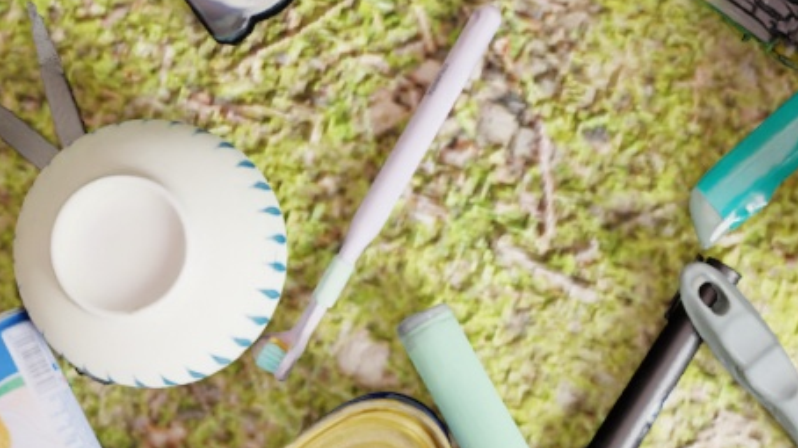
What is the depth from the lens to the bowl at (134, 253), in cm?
67.5
